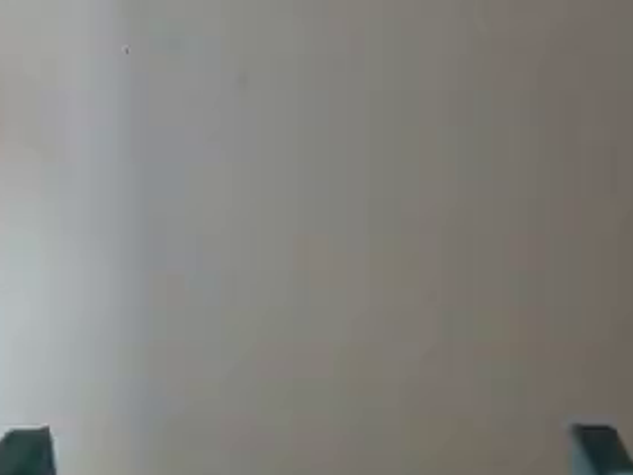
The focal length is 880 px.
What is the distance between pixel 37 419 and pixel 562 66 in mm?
472

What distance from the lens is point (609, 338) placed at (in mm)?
656

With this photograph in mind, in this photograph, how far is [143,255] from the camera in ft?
2.163

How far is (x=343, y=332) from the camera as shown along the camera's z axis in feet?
2.179

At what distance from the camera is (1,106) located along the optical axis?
0.642 m

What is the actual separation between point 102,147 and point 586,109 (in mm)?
355

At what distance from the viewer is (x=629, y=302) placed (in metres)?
0.650

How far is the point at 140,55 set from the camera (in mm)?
629

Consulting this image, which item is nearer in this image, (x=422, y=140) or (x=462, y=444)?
(x=422, y=140)

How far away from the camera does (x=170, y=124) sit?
25.14 inches

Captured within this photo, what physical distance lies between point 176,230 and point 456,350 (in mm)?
226

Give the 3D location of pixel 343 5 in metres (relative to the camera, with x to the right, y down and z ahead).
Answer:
(0.020, -0.168, 0.615)

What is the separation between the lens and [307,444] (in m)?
0.683

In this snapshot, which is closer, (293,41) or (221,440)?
(293,41)

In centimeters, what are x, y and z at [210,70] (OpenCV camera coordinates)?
(-7.6, -12.2, 62.9)

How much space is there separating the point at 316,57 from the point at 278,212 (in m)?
0.117

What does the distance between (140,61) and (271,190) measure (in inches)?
5.23

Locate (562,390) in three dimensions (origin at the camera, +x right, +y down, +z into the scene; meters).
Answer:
(0.186, 0.114, 0.666)

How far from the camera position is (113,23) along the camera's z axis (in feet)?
2.052
